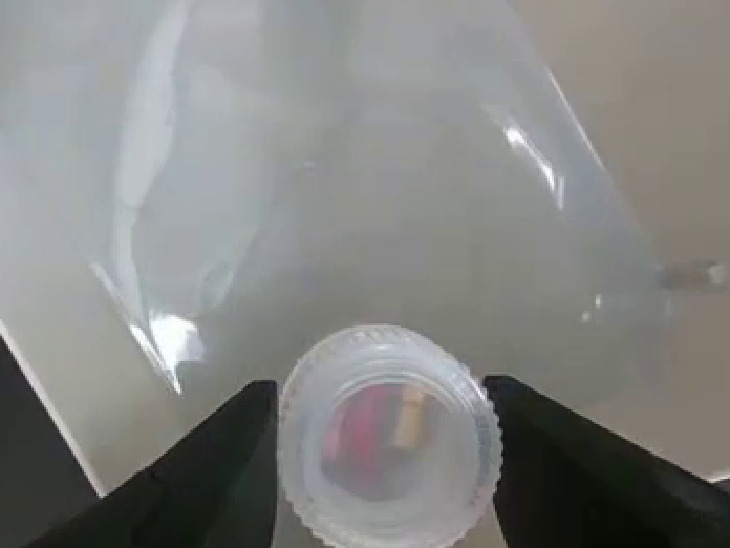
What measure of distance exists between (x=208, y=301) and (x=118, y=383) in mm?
30

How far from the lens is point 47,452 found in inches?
6.10

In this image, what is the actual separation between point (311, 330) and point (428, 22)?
79mm

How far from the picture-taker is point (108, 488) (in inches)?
4.23

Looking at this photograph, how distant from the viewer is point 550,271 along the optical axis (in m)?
0.168

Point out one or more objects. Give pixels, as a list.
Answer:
- small clear bottle [384,446]

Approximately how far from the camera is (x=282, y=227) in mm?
161

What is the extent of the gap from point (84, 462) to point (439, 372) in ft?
0.193

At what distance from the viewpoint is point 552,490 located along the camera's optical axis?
0.267 ft

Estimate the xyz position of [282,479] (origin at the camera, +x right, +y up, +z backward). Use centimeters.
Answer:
(-1.2, -2.9, -9.5)

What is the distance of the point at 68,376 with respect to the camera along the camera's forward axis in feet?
0.389

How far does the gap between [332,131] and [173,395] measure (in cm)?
7.3

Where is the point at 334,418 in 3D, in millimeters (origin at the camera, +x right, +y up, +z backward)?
(-4, -20, -96)

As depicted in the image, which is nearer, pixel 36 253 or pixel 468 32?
pixel 36 253

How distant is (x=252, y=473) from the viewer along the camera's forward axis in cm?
7.9

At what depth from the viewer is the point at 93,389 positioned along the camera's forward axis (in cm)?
12.5

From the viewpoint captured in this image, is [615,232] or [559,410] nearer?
[559,410]

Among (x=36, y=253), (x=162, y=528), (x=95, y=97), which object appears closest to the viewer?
(x=162, y=528)
